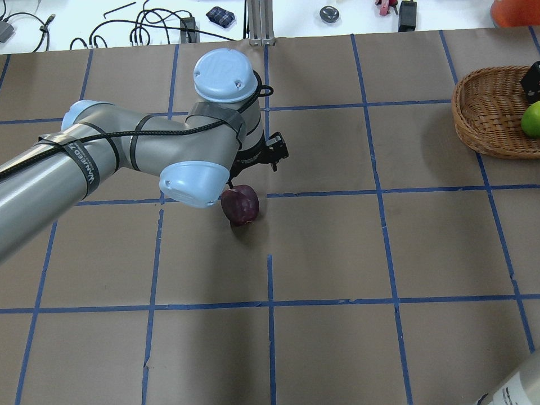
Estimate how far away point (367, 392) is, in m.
0.711
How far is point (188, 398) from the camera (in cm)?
72.1
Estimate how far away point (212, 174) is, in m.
0.465
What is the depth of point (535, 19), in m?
1.056
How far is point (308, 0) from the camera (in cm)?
123.6
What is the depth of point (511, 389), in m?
0.394
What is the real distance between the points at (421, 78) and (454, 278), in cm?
50.7
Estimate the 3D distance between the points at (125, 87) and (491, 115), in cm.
90.9
